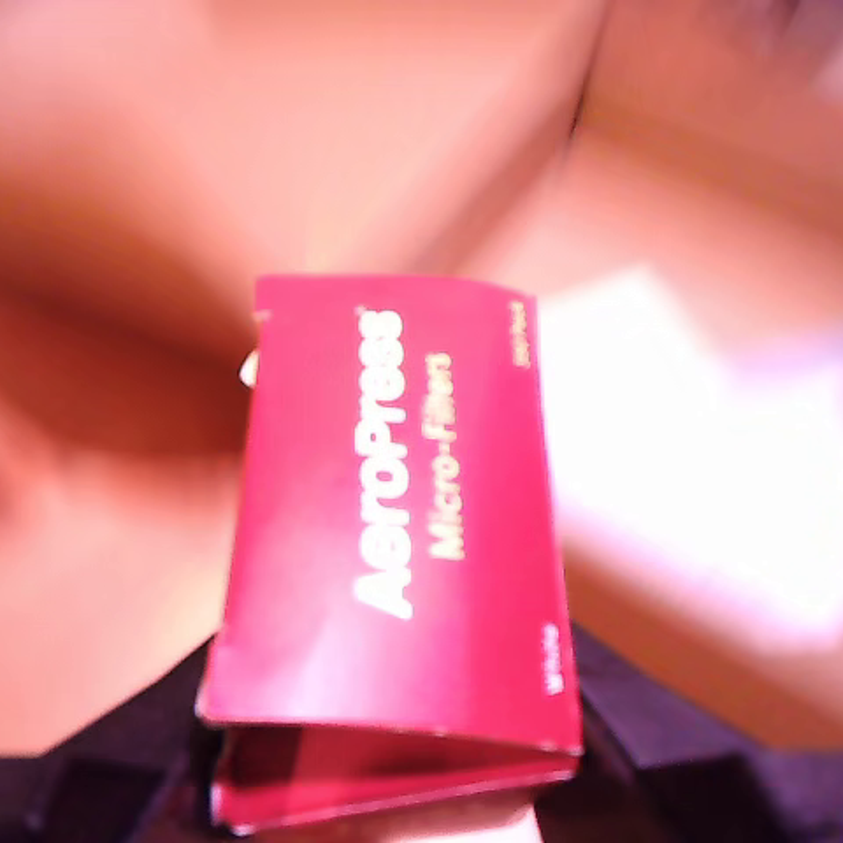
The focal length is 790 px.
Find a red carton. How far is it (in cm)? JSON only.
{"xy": [390, 666], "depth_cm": 7.7}
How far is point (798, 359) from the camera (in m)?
0.329
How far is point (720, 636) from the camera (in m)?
0.253
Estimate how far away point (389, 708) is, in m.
0.075
